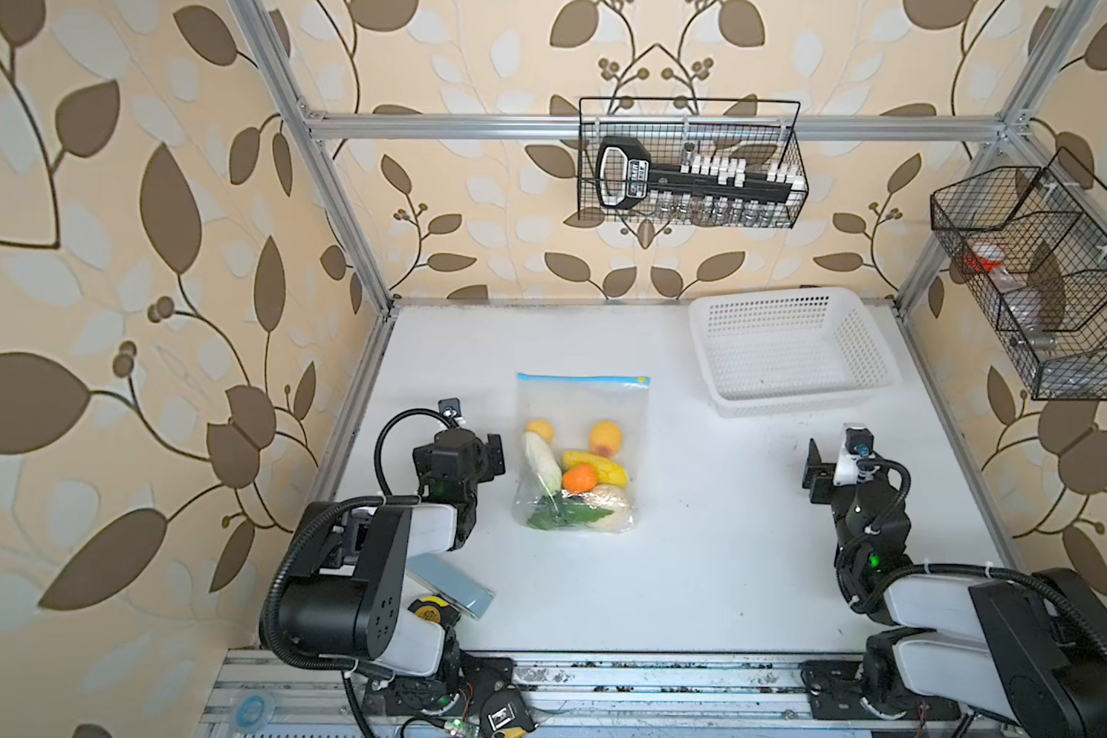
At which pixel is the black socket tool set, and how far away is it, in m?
(628, 176), 0.856 m
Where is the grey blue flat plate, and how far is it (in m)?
(440, 576), 0.854 m
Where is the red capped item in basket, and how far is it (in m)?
(989, 256), 0.820 m
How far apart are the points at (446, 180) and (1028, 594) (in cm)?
102.9
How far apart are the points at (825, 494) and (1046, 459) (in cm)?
38.5
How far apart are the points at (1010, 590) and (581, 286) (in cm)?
93.8
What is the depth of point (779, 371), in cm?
110.6
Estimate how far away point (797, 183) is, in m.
0.84
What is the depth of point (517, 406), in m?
1.06
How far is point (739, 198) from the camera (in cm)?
87.0
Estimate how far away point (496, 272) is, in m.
1.20
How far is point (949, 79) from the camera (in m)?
0.89
